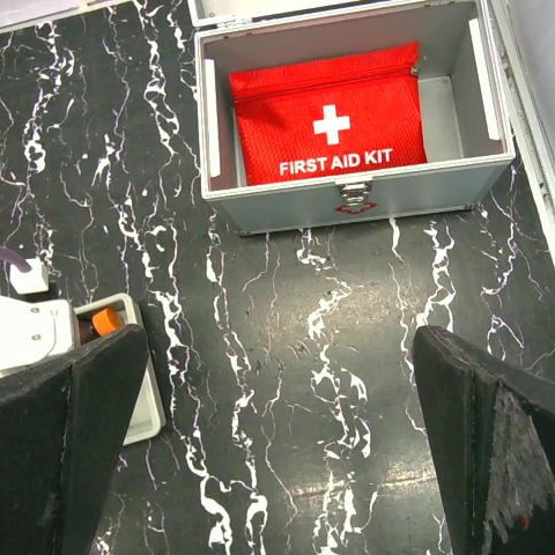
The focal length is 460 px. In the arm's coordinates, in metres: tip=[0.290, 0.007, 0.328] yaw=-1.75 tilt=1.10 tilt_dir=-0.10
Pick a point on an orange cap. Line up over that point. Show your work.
Orange cap: pixel (106, 320)
Where the gripper would land: (334, 364)
Gap right in the image ≈ -0.221 m
Gap up in the image ≈ 0.043 m
Image right, in the arm's axes = (cos(yaw), sin(yaw)) = (cos(-1.75), sin(-1.75)) = (-0.178, -0.984)
Image up, in the arm's axes = (-sin(yaw), cos(yaw)) = (0.984, -0.178)
Move = gap right × image right + gap up × image up = -0.221 × (-0.178, -0.984) + 0.043 × (0.984, -0.178) = (0.082, 0.210) m
Goal = tip + move = (0.290, 0.007) + (0.082, 0.210) = (0.372, 0.217) m
Distance to move = √(0.082² + 0.210²) = 0.225 m
Lined up already (within 0.02 m)? 0.225 ≥ 0.02, so no
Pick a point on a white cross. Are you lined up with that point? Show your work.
White cross: pixel (332, 124)
Where the gripper would land: (334, 364)
Gap right in the image ≈ 0.007 m
Gap up in the image ≈ 0.230 m
Image right, in the arm's axes = (cos(yaw), sin(yaw)) = (cos(-1.75), sin(-1.75)) = (-0.178, -0.984)
Image up, in the arm's axes = (-sin(yaw), cos(yaw)) = (0.984, -0.178)
Move = gap right × image right + gap up × image up = 0.007 × (-0.178, -0.984) + 0.230 × (0.984, -0.178) = (0.225, -0.048) m
Goal = tip + move = (0.290, 0.007) + (0.225, -0.048) = (0.515, -0.041) m
Distance to move = √(0.225² + (-0.048)²) = 0.230 m
Lined up (within 0.02 m)? 0.230 ≥ 0.02, so no
